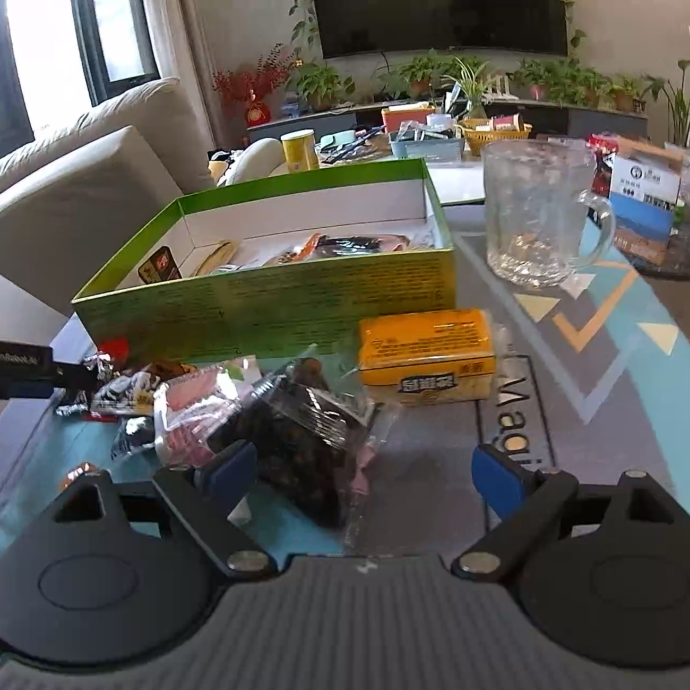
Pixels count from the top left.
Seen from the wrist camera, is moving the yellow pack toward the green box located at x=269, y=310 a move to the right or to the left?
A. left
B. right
A
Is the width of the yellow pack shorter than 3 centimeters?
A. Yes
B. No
B
